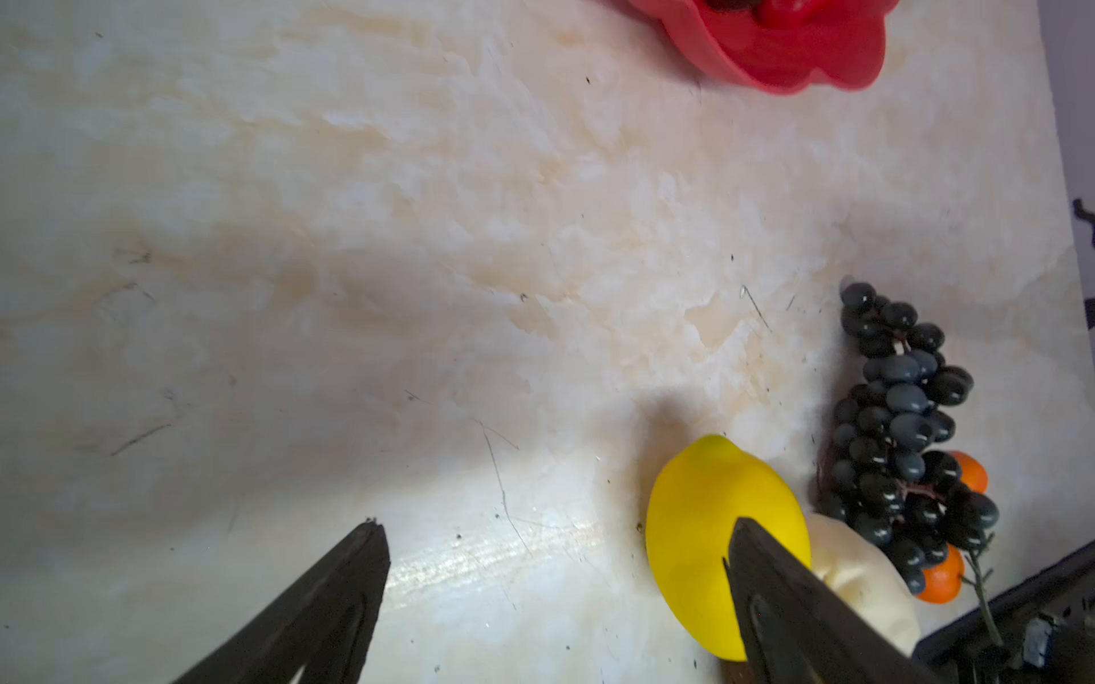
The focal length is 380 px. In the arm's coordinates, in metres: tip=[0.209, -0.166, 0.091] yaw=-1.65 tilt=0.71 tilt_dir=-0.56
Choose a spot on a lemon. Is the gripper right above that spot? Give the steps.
Lemon: at (698, 532)
Spot straight below the gripper: (483, 476)
Offset right in the image ≈ 0.081 m
Offset up in the image ≈ -0.019 m
Image right, in the arm's axes = (cos(yaw), sin(yaw)) = (cos(-1.65), sin(-1.65)) = (-0.079, -0.997)
Image up, in the arm's axes = (-sin(yaw), cos(yaw)) = (0.997, -0.079)
Move = offset right · image right + offset up · image up = 0.081 · (-0.079, -0.997) + (-0.019) · (0.997, -0.079) = (-0.025, -0.079) m
New position = tip + move = (0.209, -0.166) + (-0.025, -0.079) = (0.184, -0.245) m
Distance to move = √((-0.025)² + (-0.079)²) = 0.083 m
Lined up (within 0.02 m)? 0.083 ≥ 0.02, so no
